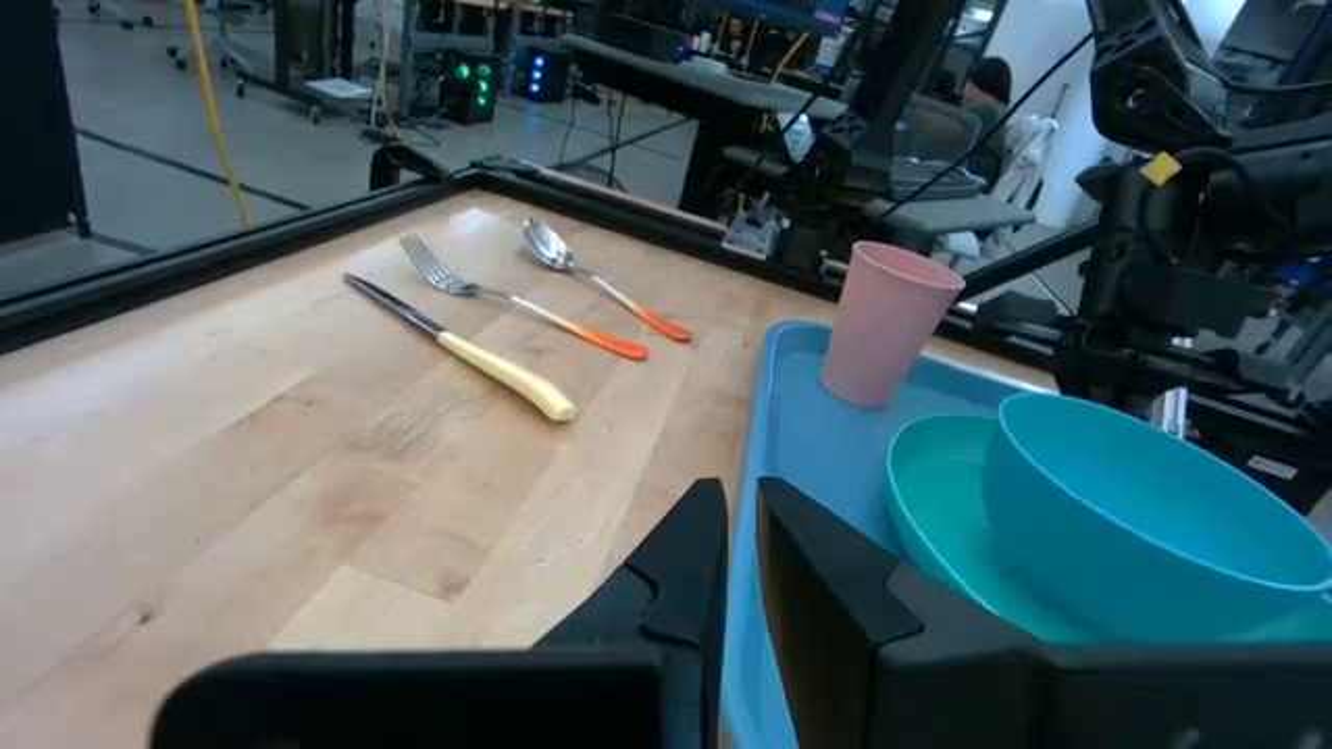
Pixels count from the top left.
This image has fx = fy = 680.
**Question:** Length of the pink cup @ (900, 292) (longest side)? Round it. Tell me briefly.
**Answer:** Around 13 cm, longest side.

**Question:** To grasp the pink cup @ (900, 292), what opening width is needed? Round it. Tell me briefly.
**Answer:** Maybe 7 cm.

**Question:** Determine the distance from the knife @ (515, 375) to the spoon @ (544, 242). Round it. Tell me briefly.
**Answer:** Estimated: 25 cm.

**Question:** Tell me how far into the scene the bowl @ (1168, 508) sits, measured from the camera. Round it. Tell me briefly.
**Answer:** Maybe 41 cm.

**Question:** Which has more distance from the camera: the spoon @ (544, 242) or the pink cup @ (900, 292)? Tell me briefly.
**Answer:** It's the spoon.

